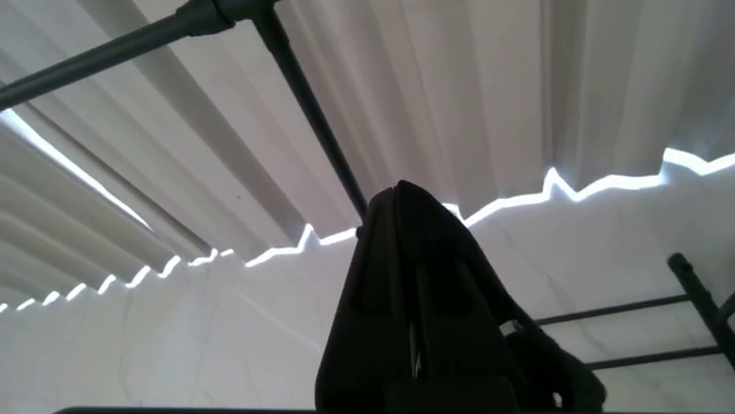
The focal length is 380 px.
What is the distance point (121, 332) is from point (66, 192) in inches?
26.54

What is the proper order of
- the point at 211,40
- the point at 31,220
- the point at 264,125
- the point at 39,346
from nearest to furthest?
the point at 211,40
the point at 264,125
the point at 31,220
the point at 39,346

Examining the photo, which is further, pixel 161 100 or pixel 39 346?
pixel 39 346

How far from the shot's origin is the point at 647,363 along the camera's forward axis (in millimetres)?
996

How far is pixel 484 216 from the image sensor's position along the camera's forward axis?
1382mm

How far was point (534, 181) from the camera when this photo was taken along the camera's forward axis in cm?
128.3

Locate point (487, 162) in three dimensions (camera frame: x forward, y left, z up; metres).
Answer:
(1.217, -0.407, 0.154)

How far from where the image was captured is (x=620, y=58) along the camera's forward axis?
924 mm

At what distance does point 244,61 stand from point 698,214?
140.7 cm

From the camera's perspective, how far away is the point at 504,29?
865 mm

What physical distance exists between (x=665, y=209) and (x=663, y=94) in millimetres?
397

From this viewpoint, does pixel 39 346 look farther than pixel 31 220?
Yes

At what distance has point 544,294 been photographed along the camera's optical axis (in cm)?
118.0

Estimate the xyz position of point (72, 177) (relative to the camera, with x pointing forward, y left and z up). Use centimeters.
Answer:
(134.1, 104.4, 11.7)

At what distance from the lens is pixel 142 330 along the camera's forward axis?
5.364 feet

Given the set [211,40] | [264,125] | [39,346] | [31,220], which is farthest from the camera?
[39,346]

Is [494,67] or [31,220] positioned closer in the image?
[494,67]

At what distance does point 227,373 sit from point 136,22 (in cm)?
117.5

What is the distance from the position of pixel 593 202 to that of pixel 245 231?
1286 mm

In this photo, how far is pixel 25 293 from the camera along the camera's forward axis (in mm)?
1899

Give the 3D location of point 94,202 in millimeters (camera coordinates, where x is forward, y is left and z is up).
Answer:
(1449, 1042, 28)

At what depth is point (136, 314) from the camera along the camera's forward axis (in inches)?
66.64

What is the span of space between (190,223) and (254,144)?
0.536m
